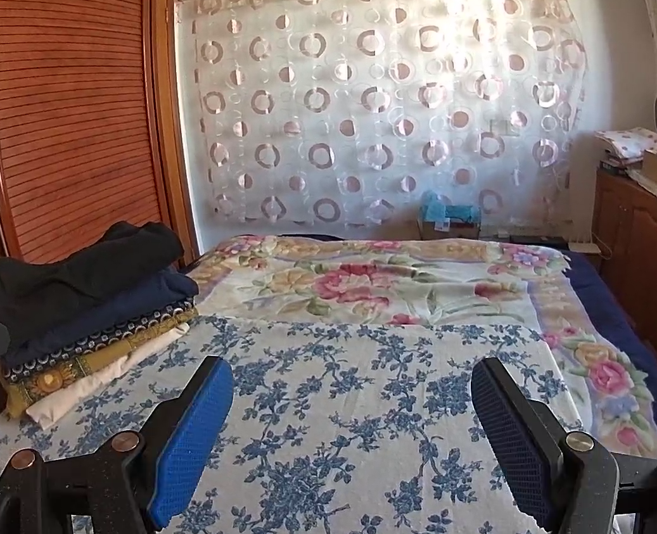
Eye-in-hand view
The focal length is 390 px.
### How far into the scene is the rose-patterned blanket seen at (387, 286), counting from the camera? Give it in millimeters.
1188 mm

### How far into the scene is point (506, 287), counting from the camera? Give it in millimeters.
1108 mm

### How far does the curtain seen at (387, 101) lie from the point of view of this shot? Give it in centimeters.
195.6 cm

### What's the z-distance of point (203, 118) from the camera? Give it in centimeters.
218.8 cm

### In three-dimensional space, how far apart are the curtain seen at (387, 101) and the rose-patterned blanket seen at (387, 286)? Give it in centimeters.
121.9 cm

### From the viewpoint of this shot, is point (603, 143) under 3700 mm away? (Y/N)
Y

